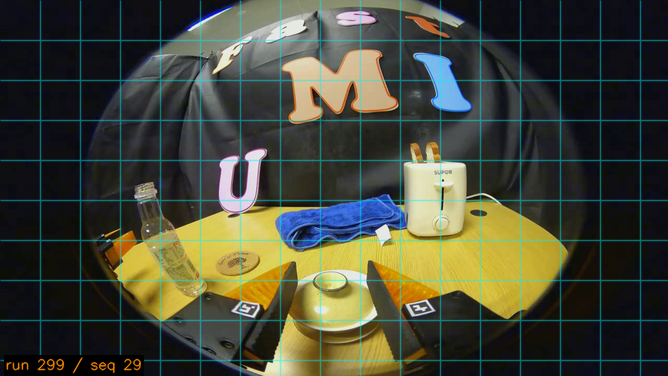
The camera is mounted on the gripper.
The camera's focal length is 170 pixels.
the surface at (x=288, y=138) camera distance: 62 cm
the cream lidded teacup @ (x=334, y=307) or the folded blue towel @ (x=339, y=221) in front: The cream lidded teacup
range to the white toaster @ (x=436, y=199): 29 cm
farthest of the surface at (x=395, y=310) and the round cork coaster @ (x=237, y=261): The round cork coaster @ (x=237, y=261)
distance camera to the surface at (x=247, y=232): 47 cm
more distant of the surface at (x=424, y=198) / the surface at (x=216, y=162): The surface at (x=216, y=162)
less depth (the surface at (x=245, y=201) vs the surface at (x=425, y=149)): The surface at (x=425, y=149)
